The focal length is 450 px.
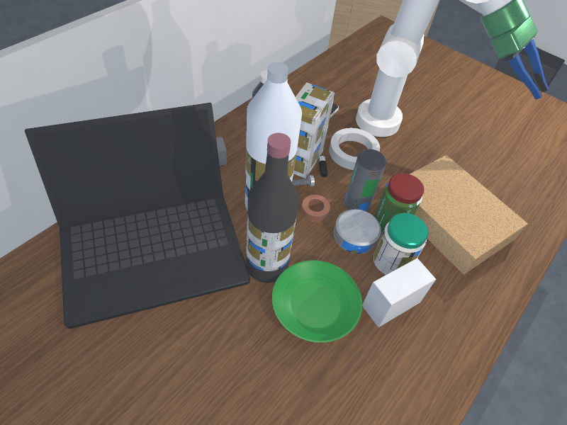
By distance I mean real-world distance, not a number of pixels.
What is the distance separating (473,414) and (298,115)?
118.6cm

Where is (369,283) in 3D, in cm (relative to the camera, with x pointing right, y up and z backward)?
(15.4, -12.7, -81.1)

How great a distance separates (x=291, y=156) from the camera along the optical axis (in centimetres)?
76.5

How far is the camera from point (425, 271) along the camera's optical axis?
73.6 cm

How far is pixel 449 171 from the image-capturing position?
924mm

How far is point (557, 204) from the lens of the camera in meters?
0.968

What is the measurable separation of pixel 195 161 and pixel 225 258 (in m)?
0.190

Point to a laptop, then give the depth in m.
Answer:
(137, 211), 0.852 m

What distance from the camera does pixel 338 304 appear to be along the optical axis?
77.5 cm

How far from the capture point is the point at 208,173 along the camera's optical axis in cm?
86.1

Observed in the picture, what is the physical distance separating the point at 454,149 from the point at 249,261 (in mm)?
577

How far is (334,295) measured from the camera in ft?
2.580

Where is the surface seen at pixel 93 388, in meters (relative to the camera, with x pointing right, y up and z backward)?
(-0.278, -0.257, -0.664)

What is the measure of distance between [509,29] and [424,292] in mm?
501

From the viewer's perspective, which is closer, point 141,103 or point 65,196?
point 65,196

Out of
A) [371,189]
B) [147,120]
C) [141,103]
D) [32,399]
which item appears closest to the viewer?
[32,399]

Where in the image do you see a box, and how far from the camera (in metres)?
(397, 292), 0.709 metres

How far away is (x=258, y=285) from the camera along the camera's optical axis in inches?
31.14

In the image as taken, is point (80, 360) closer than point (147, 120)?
Yes

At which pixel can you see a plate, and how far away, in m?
(317, 301), 0.776 m
